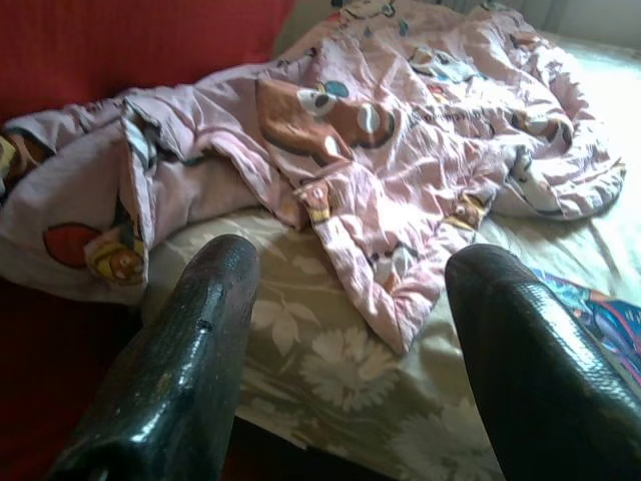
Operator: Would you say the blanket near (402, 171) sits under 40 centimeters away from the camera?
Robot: no
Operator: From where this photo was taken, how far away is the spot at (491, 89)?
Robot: The camera sees the spot at (491, 89) at a depth of 93.7 centimeters.
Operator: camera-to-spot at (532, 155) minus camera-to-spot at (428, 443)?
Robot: The spot at (532, 155) is farther from the camera than the spot at (428, 443) by 22.5 centimeters.
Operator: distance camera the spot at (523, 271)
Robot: Measured from the camera, the spot at (523, 271) is 8.1 centimeters away.
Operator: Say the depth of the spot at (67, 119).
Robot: The spot at (67, 119) lies at roughly 51.0 centimeters from the camera.
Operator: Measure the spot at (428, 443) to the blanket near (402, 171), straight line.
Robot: The 3D distance between the spot at (428, 443) and the blanket near (402, 171) comes to 37.3 centimeters.
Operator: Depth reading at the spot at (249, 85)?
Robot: From where the picture was taken, the spot at (249, 85) is about 61.0 centimeters away.
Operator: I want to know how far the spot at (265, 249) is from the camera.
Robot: Relative to the camera, the spot at (265, 249) sits at a depth of 51.3 centimeters.
